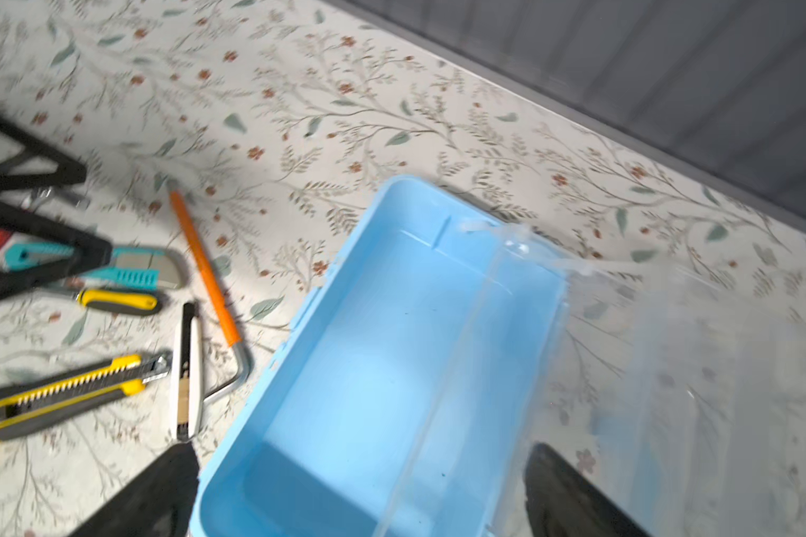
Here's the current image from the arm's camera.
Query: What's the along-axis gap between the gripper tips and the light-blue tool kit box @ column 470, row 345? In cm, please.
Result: 18.3 cm
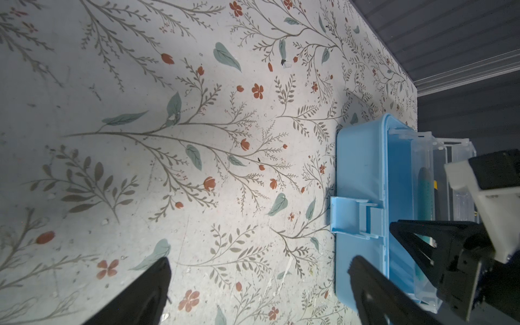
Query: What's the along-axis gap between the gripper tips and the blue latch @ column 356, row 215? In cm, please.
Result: 13.0 cm
